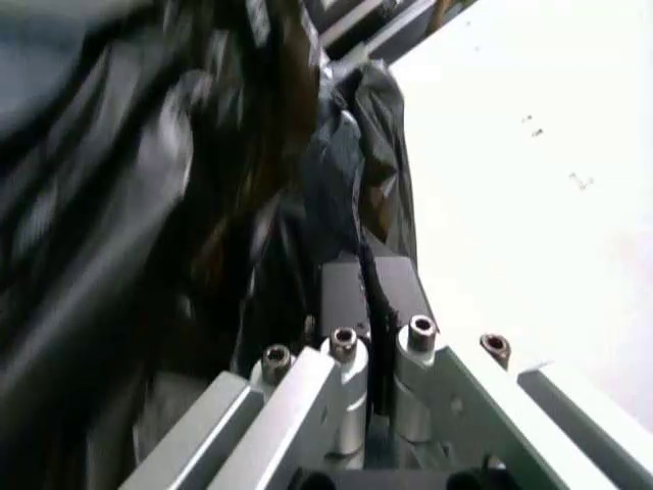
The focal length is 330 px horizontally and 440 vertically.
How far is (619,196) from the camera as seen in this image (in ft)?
1.428

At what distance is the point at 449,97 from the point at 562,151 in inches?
8.75

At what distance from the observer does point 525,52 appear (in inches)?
23.81

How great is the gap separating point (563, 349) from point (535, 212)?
15.7 centimetres

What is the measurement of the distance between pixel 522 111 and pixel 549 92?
0.047 m

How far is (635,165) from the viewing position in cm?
44.2

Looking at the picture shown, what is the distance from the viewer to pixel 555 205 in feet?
1.545

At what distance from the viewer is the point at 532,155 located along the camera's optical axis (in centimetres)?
51.9

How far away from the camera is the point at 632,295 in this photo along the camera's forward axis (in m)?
0.387

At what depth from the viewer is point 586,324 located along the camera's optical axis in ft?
1.302

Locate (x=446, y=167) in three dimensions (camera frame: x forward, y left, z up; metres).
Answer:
(0.587, -0.222, 0.108)

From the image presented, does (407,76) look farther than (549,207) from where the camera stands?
Yes

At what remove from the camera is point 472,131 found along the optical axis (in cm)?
59.1

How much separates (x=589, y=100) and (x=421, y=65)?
1.052 feet

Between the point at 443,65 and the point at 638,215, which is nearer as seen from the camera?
the point at 638,215

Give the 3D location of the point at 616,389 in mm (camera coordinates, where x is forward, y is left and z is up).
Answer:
(360, -326, -116)
